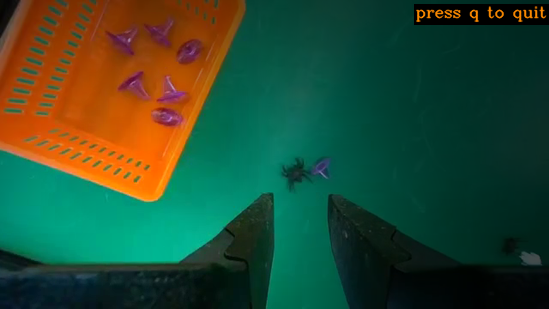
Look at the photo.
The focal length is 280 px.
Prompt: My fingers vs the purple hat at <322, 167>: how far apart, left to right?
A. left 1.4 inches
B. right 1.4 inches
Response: B

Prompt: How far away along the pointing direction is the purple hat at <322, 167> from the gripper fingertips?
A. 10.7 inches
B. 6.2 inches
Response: B

